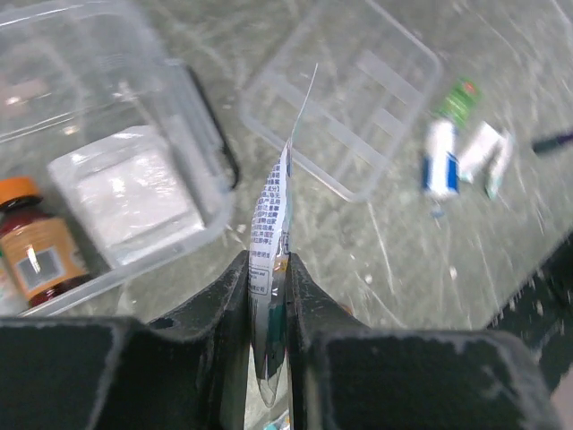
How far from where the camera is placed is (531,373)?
3.1 centimetres

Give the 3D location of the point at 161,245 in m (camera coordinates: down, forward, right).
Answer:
(0.024, 0.308, -0.109)

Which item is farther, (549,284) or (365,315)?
(549,284)

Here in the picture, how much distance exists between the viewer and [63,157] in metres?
0.30

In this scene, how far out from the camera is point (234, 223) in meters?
0.33

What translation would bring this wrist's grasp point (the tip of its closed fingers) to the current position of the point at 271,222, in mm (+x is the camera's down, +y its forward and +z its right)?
(-17, -36, -6)

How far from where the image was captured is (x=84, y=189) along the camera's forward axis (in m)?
0.29

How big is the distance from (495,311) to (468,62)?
307mm

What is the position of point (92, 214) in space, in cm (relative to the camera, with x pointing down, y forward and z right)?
(-0.2, 28.8, -16.0)

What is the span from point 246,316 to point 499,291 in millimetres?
405

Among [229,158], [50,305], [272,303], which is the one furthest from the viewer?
[229,158]

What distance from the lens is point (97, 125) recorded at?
1.021ft

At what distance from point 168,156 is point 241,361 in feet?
0.86

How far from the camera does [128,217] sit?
0.965ft

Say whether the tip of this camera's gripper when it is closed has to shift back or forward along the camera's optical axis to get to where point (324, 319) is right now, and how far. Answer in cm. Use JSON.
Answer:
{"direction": "back", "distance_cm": 7.1}

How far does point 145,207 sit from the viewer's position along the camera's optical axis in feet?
0.98

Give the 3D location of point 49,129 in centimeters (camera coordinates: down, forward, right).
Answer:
(-7.6, 30.1, -20.5)

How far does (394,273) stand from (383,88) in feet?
0.68

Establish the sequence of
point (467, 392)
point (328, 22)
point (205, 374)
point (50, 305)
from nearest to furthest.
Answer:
point (467, 392), point (205, 374), point (50, 305), point (328, 22)

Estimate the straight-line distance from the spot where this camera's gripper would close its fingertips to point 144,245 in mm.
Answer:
200

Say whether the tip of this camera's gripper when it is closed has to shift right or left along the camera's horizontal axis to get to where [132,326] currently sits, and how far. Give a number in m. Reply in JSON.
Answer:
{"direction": "left", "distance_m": 0.017}

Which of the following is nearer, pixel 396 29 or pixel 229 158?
pixel 229 158

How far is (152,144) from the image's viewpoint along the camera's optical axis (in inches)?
12.39

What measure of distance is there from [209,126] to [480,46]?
0.41 meters

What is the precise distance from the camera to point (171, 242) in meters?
0.31

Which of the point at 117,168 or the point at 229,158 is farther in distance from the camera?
the point at 229,158

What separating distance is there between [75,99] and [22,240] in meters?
0.14
